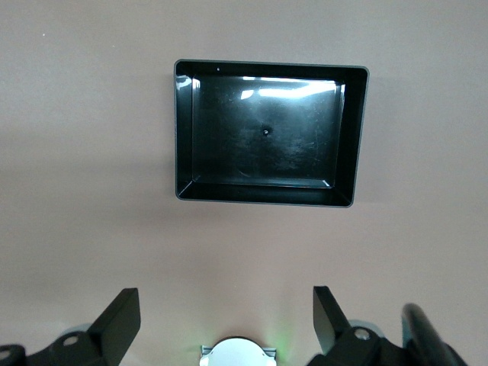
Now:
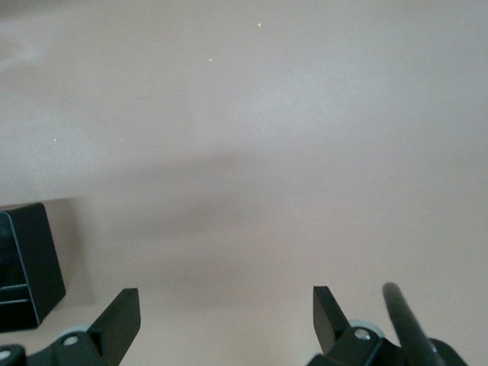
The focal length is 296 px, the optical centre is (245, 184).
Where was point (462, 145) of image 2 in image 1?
[460, 108]
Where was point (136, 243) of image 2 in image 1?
[115, 159]
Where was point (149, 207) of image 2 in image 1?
[132, 122]
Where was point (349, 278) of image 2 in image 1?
[323, 228]
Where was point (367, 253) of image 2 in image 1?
hidden
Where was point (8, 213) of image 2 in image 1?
out of view
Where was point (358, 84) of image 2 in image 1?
[367, 25]
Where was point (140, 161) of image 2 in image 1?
[130, 72]
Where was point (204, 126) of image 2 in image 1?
[201, 45]
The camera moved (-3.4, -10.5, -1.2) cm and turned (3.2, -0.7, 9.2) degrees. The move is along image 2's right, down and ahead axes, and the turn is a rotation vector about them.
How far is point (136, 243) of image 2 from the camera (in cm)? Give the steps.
Match in image 1: (115, 159)
Lens distortion: small
Corrected for the turn = (115, 159) rotated by (-3.2, 0.7, -9.2) degrees = (118, 196)
Shift in y = 196 - 243 = -47 px
Pixels from centre = 196 - 184 = 12 px
Depth = (focal length × move down - pixels from centre × move ahead) / shift = (296 × (-10.5) - 12 × (-1.2)) / (-47) = (-3108 - (-14.4)) / (-47) = -3093.6 / (-47) = 65.8 cm
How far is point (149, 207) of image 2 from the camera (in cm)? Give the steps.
Match in image 1: (132, 122)
Lens distortion: small
Corrected for the turn = (132, 122) rotated by (-3.2, 0.7, -9.2) degrees = (130, 157)
Shift in y = 157 - 207 = -50 px
Pixels from centre = 157 - 184 = -27 px
Depth = (focal length × move down - pixels from centre × move ahead) / shift = (296 × (-10.5) - (-27) × (-1.2)) / (-50) = (-3108 - 32.4) / (-50) = -3140.4 / (-50) = 62.8 cm
